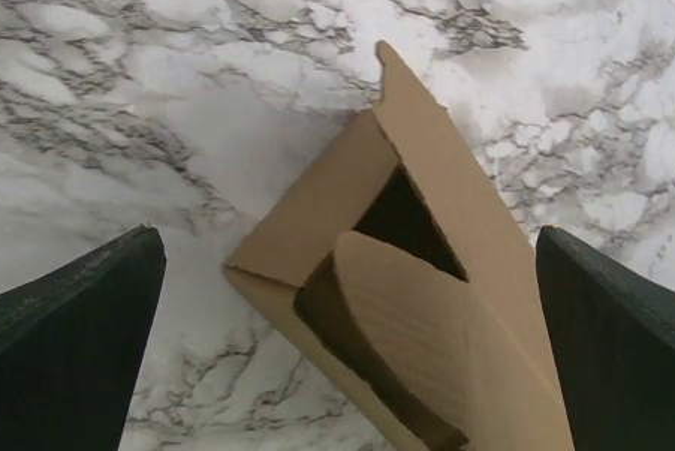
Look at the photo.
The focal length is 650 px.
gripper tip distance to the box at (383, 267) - 1.2 cm
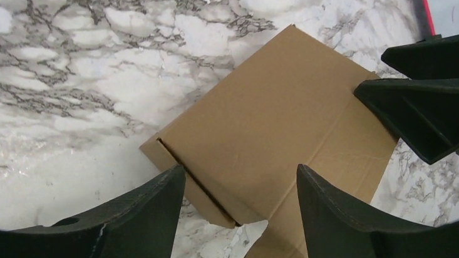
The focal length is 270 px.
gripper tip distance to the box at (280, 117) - 7.0 cm
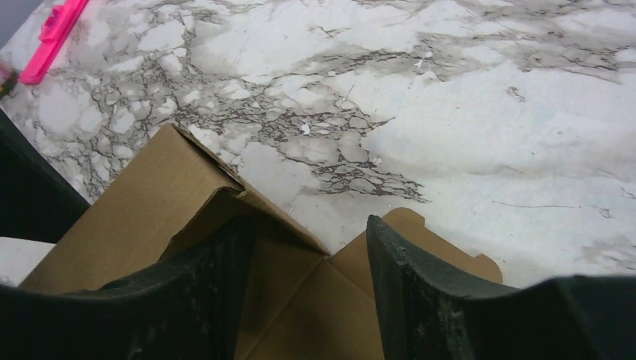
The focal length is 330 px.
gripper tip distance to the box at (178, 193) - 5.9 cm
